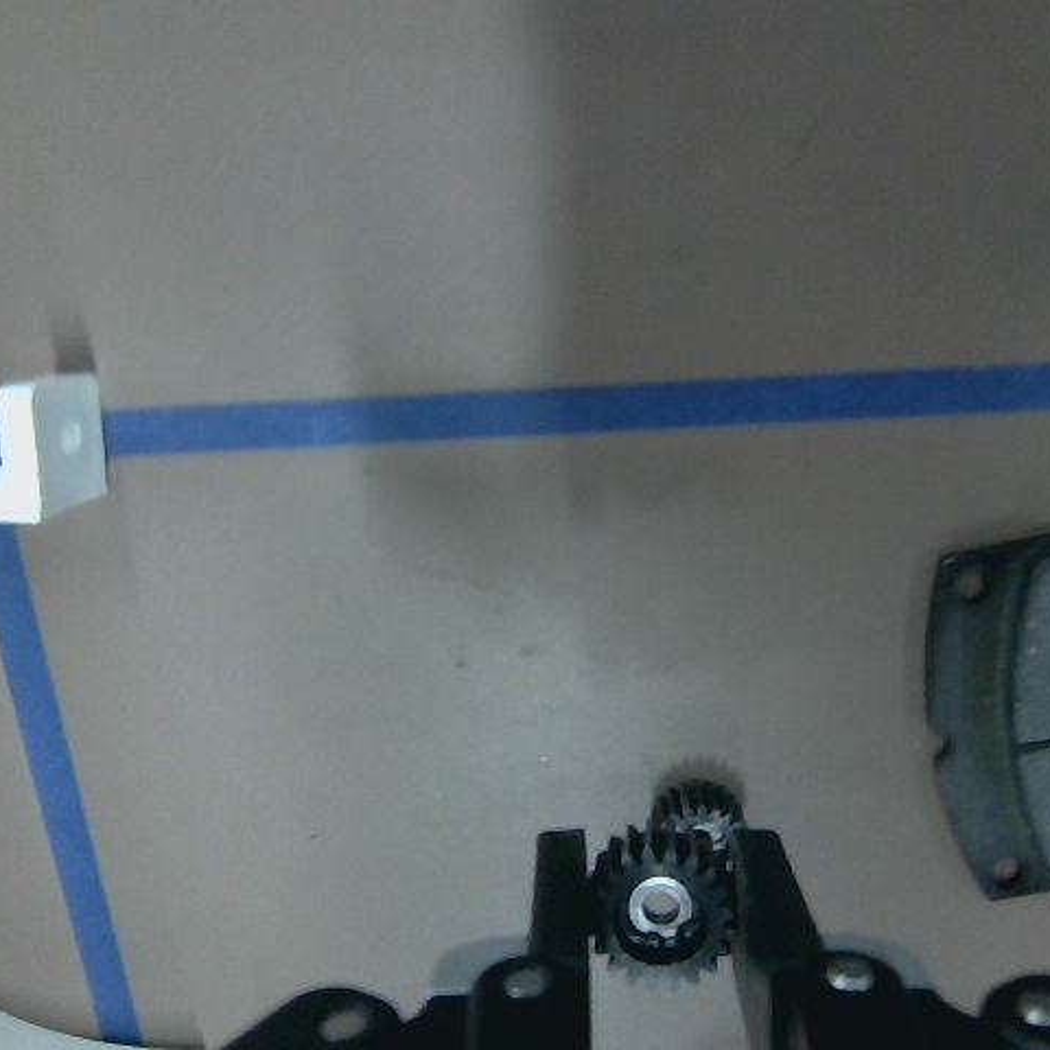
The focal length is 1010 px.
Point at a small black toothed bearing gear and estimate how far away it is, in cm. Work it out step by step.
Position in the image: (663, 891)
Edges: (596, 903), (731, 903)
Span in pixels = 731 - 596 = 135 px
Actual span ~ 1.8 cm
Depth = focal length * actual span / span in pixels = 1010 * 1.8 / 135 = 13.5 cm
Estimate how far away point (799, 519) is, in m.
0.216
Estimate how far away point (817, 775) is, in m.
0.235
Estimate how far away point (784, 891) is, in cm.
13.3
